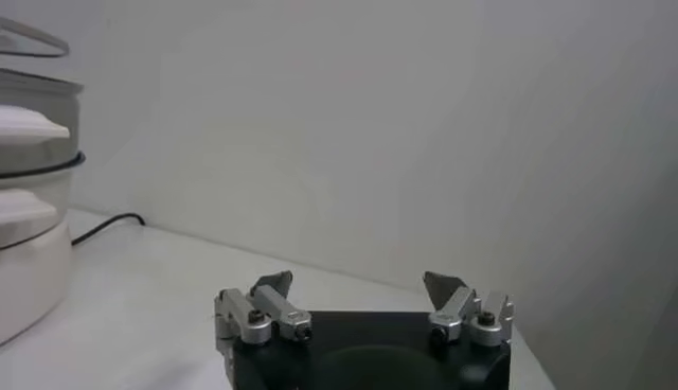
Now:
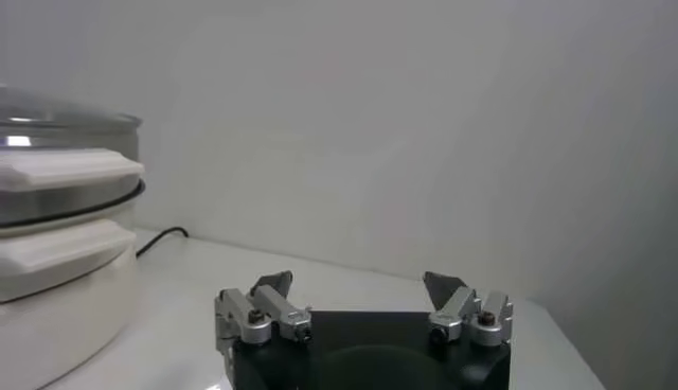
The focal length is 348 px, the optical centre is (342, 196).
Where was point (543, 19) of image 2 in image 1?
[525, 24]
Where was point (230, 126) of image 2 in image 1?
[197, 111]
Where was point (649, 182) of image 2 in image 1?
[619, 198]
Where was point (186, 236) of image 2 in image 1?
[143, 224]
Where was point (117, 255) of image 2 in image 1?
[38, 234]
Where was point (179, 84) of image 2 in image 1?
[146, 62]
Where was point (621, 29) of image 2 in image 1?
[599, 41]
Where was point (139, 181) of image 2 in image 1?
[78, 154]
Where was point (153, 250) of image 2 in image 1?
[99, 236]
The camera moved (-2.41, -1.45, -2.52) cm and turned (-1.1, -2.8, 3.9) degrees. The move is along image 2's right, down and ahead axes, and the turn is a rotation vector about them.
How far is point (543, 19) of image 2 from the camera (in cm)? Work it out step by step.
In image 1: (525, 24)
Lens distortion: small
Corrected for the turn = (525, 24) rotated by (1.1, 2.8, -3.9) degrees = (536, -2)
Disparity in y = -2 - 19 = -21 px
Pixels from centre = -2 - 196 = -198 px
Depth = (focal length × move down - pixels from centre × move ahead) / disparity = (348 × (-1.45) - (-198) × (-2.52)) / (-21) = (-504.6 - 498.96) / (-21) = -1003.56 / (-21) = 47.8 cm
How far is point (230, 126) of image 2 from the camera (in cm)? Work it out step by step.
In image 1: (197, 111)
Lens distortion: small
Corrected for the turn = (197, 111) rotated by (1.1, 2.8, -3.9) degrees = (210, 115)
Disparity in x = 210 - 230 = -20 px
Pixels from centre = 210 - 342 = -132 px
Depth = (focal length × move right - pixels from centre × move ahead) / disparity = (348 × (-2.41) - (-132) × (-2.52)) / (-20) = (-838.68 - 332.64) / (-20) = -1171.32 / (-20) = 58.6 cm
